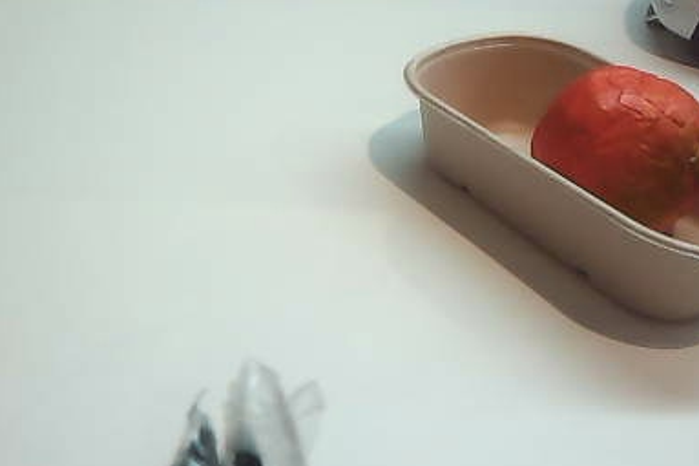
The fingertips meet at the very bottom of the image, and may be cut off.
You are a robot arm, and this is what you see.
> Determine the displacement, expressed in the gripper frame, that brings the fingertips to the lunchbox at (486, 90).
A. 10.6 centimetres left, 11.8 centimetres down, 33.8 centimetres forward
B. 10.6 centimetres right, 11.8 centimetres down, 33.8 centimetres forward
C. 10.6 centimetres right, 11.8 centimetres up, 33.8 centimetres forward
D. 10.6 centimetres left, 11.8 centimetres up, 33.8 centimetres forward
B
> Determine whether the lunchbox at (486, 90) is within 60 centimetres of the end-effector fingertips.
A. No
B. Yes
B
